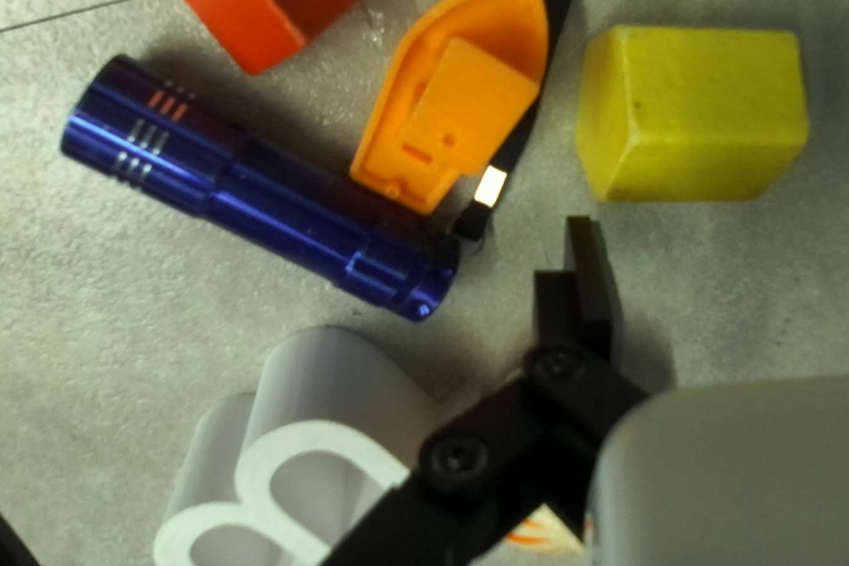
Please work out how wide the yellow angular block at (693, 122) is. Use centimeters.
5.0 centimeters.
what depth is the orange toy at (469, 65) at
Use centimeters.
12.7 centimeters.
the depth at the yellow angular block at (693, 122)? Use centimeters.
14.0 centimeters.
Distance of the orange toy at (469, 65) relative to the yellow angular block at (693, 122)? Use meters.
0.048 meters.
